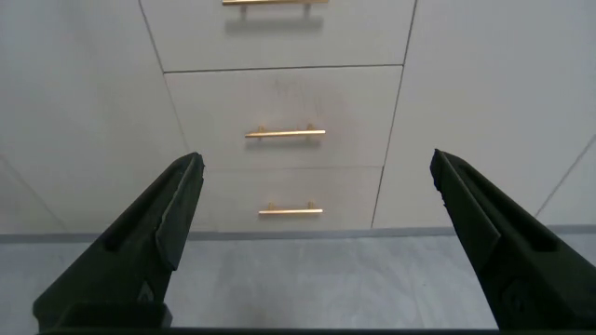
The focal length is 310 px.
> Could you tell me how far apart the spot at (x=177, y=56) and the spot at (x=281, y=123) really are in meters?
0.215 meters
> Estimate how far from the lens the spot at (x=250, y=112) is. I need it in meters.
0.575 meters
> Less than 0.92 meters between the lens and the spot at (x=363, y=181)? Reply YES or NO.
YES
